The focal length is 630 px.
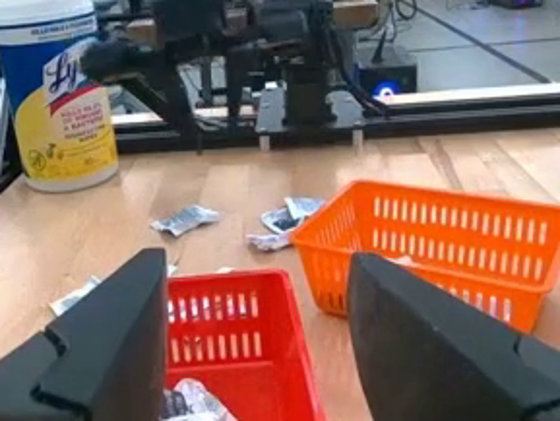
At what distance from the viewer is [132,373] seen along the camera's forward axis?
0.254 feet

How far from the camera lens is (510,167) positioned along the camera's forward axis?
2.360ft

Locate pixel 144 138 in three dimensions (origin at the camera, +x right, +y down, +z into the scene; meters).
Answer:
(-0.185, -0.097, 0.832)

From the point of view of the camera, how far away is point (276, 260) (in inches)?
21.88

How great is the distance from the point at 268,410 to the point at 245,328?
0.165 ft

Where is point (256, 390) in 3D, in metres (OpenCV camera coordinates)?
(-0.015, 0.109, 0.386)

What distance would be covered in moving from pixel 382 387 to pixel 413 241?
1.490 ft

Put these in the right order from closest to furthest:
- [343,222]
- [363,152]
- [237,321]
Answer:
[237,321]
[343,222]
[363,152]

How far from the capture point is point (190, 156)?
0.823 meters

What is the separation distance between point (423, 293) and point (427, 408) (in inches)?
0.61

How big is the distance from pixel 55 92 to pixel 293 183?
28.4 centimetres

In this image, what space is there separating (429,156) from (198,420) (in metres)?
0.509

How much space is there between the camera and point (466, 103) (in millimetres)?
914

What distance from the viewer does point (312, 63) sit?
2.411 ft

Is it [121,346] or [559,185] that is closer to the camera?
[121,346]

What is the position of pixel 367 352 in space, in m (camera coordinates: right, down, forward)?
(0.013, 0.021, 0.097)

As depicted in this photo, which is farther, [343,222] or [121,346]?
[343,222]

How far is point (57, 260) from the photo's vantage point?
0.570m

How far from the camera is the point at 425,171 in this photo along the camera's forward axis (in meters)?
0.727

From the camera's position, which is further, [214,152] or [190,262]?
[214,152]

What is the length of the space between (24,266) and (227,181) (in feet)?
0.845

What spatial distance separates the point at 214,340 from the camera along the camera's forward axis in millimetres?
394

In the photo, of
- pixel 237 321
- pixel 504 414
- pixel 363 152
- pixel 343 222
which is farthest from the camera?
pixel 363 152
